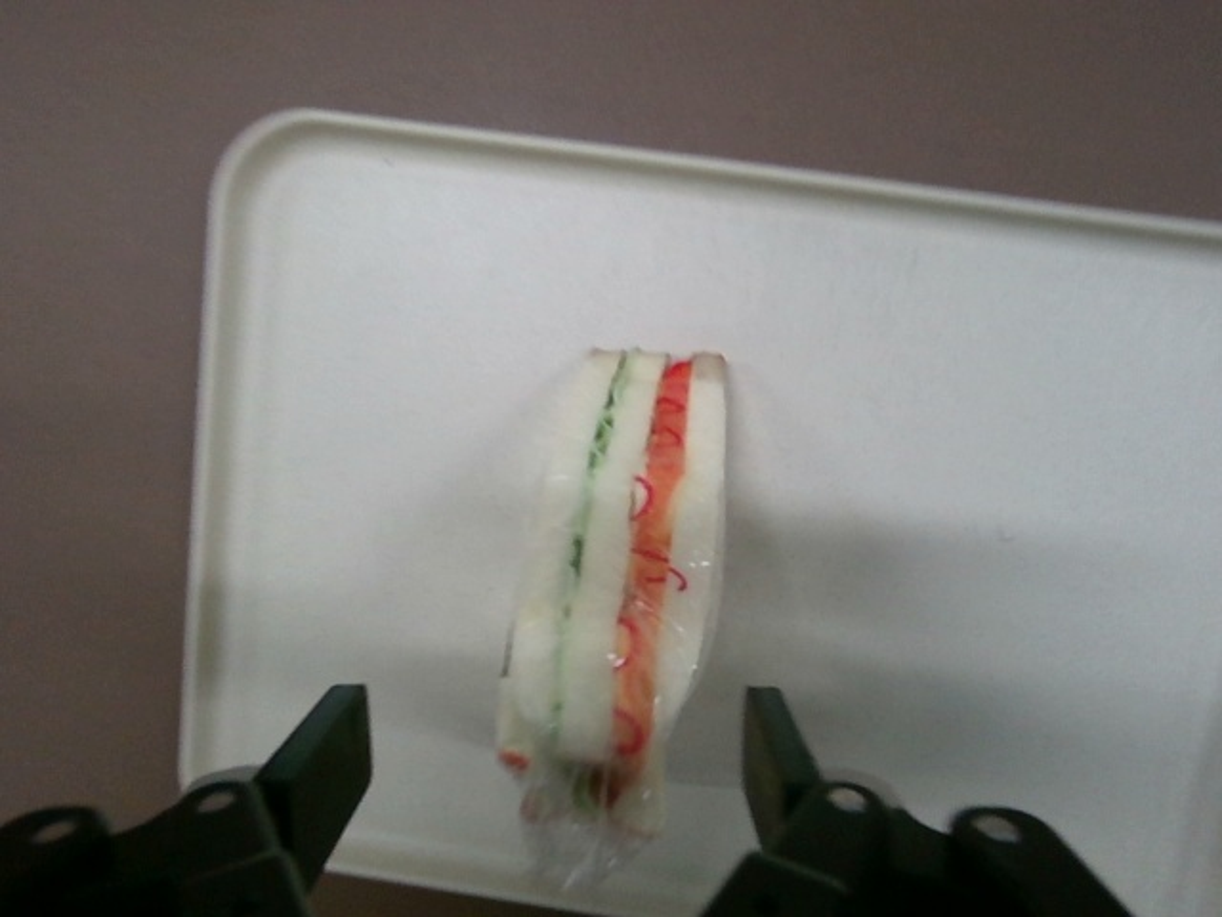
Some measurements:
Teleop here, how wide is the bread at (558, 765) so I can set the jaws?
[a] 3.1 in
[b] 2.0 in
b
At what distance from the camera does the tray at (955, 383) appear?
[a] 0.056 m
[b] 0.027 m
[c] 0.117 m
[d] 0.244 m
d
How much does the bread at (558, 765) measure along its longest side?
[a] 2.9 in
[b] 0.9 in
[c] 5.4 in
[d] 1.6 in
c
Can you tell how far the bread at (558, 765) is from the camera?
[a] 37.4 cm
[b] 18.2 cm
b
